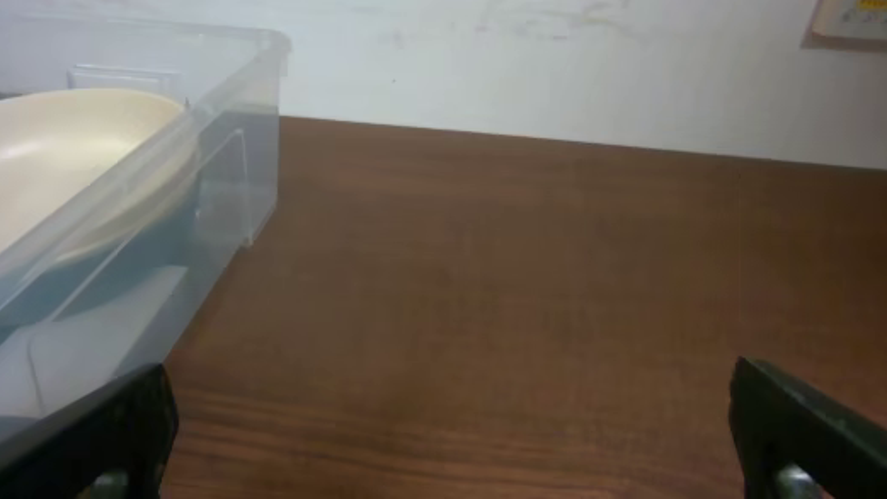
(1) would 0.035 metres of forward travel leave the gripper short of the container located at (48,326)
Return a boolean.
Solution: True
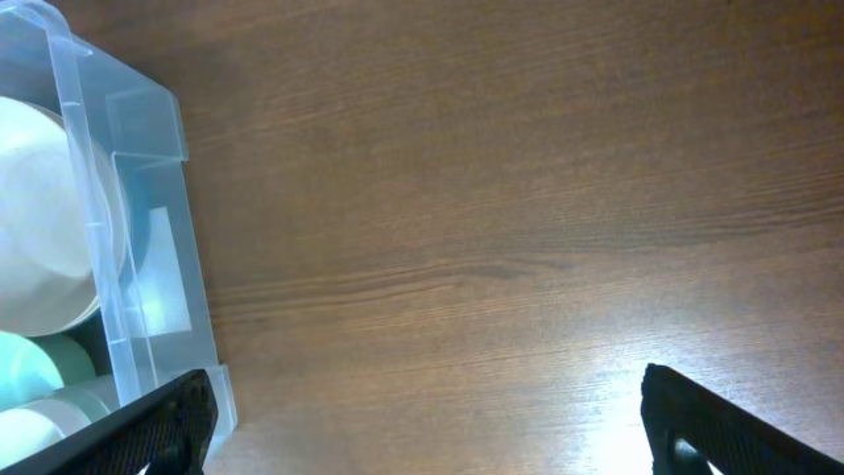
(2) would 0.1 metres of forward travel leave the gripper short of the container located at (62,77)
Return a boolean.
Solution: True
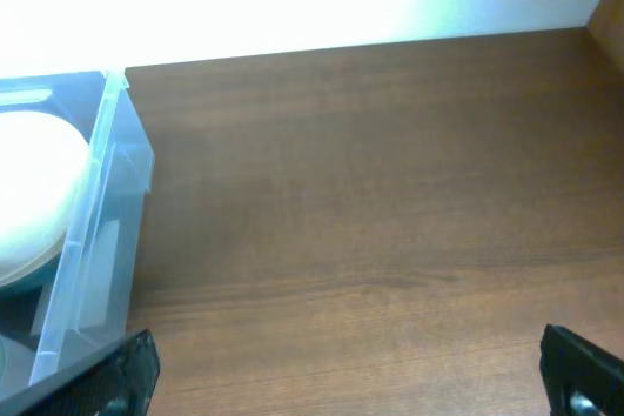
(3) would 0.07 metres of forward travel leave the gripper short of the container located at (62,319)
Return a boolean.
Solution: True
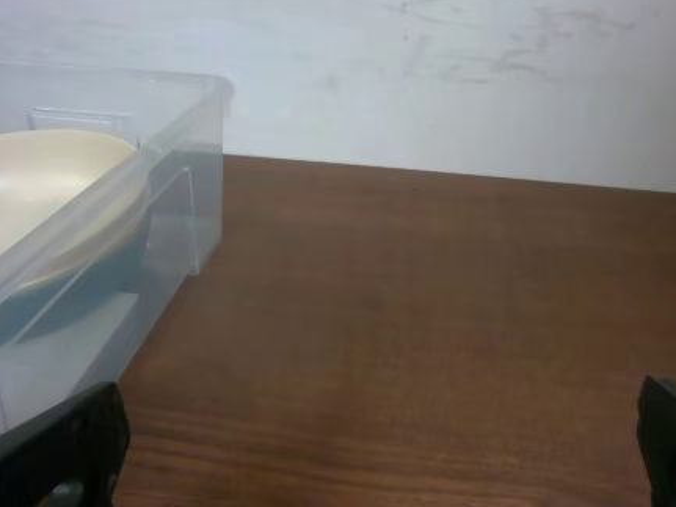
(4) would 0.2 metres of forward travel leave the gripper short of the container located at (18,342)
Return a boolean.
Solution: False
